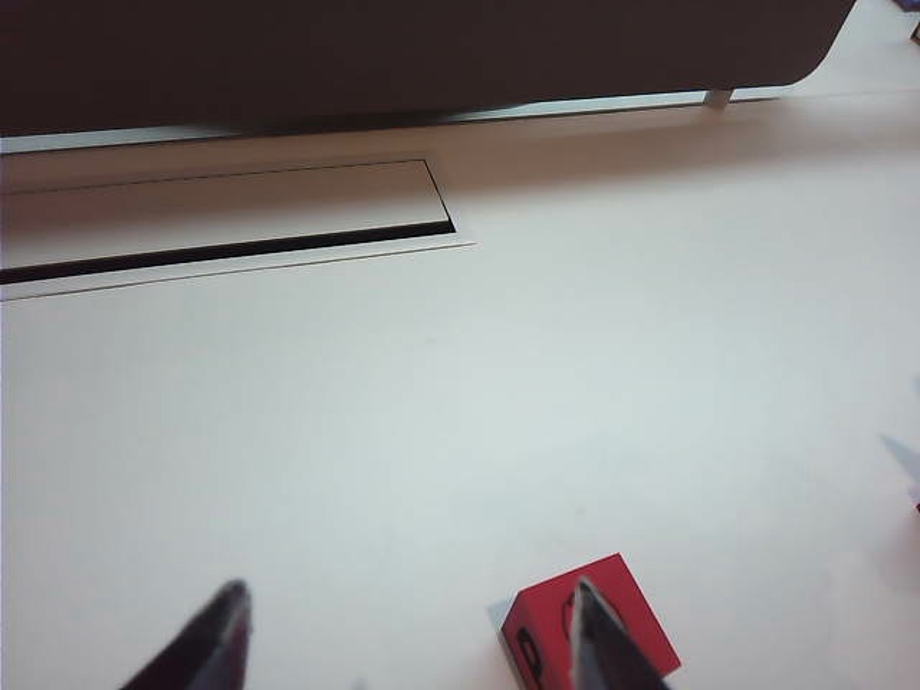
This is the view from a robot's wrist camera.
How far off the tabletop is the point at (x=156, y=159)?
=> It's 0.0 cm up.
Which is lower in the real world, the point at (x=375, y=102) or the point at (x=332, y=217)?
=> The point at (x=332, y=217) is lower.
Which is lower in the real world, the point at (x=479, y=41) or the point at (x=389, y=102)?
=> The point at (x=389, y=102) is lower.
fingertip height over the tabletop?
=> The tips are 22.7 cm up.
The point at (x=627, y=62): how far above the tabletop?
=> Its height is 6.2 cm.
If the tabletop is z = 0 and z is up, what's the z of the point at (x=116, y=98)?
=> It's 5.2 cm up.
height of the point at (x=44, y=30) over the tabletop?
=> Its height is 10.5 cm.
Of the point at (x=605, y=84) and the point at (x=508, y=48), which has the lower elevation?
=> It's the point at (x=605, y=84).
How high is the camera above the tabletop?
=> The camera is at 32.5 cm.
